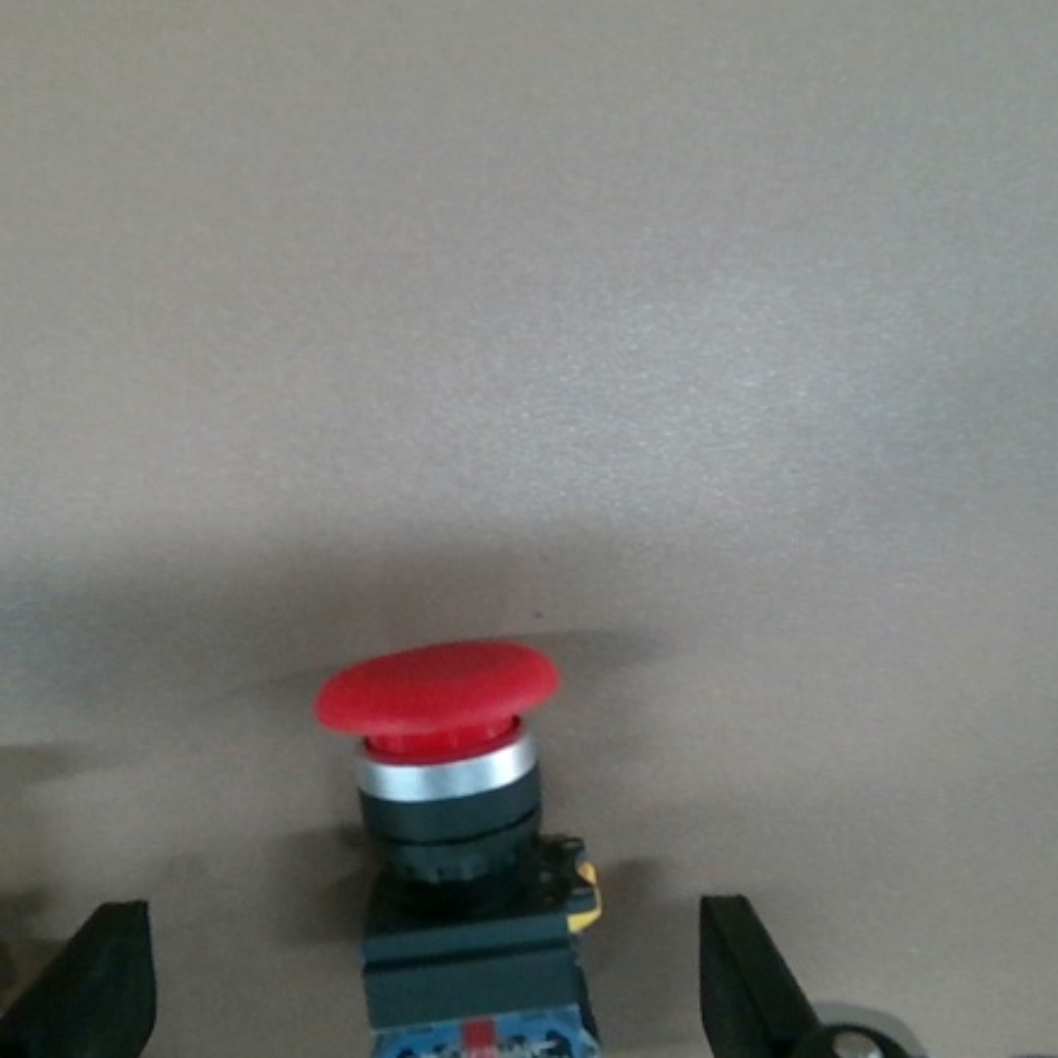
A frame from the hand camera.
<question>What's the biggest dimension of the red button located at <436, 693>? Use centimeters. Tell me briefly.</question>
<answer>Around 4.1 centimetres, longest side.</answer>
